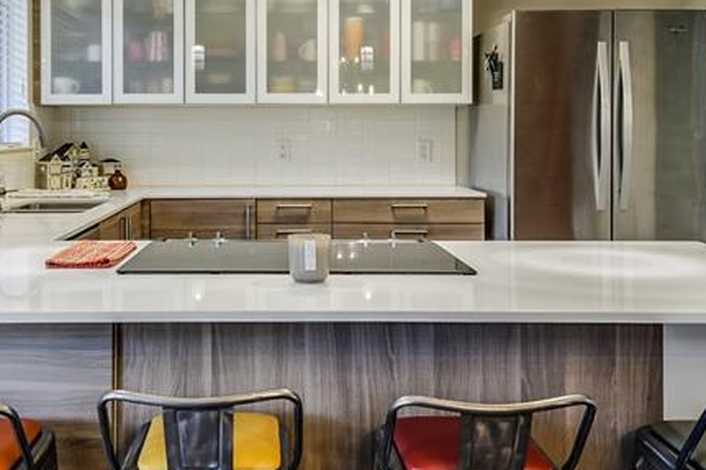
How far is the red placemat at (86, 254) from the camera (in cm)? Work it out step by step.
Opposite edges: (51, 255), (133, 254)
Actual size ≈ 20.8 cm
Size in pixels = √((133 - 51)² + (255 - 254)²) = 82 px
Focal length ≈ 820 px
Depth = focal length · actual size / size in pixels = 820 · 20.8 / 82 = 208.0 cm
